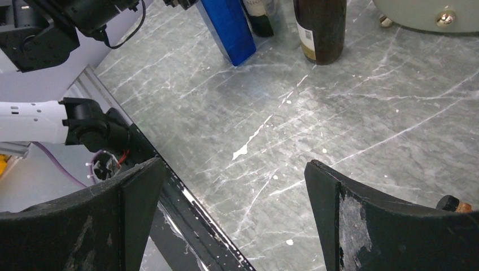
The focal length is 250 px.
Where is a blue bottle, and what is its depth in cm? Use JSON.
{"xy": [222, 13], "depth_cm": 39.3}
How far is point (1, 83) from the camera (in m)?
0.585
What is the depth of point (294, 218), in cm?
40.0
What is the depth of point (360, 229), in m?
0.080
